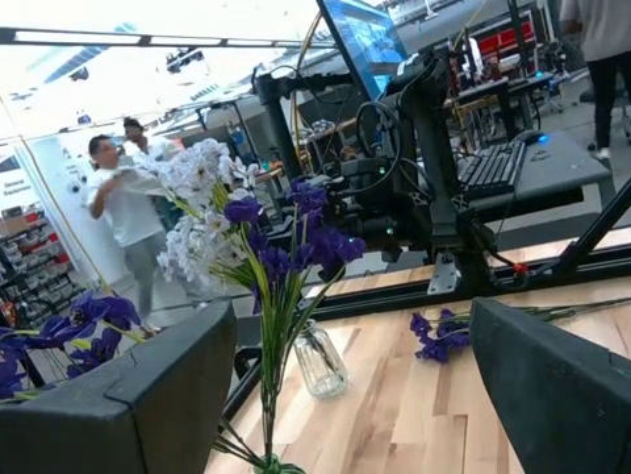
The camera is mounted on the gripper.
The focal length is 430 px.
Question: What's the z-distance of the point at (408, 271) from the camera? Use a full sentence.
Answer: The distance from the camera to the point at (408, 271) comes out to 92 cm.

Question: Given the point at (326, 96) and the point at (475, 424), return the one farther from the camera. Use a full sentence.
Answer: Comparing how far the point at (326, 96) and the point at (475, 424) are from the camera, the farther is the point at (326, 96).

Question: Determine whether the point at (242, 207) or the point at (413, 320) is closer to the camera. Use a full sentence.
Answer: Between the point at (242, 207) and the point at (413, 320), the one more in the foreground is the point at (242, 207).

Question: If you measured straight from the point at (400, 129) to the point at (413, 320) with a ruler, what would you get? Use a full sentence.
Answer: Taking depth into account, the point at (400, 129) and the point at (413, 320) are 29 cm apart.

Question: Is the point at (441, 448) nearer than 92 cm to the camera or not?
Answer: Yes.

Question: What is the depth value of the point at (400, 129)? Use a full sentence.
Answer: The distance from the camera to the point at (400, 129) comes out to 62 cm.

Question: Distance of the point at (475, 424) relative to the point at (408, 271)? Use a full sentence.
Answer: The real-world distance between the point at (408, 271) and the point at (475, 424) is approximately 46 cm.

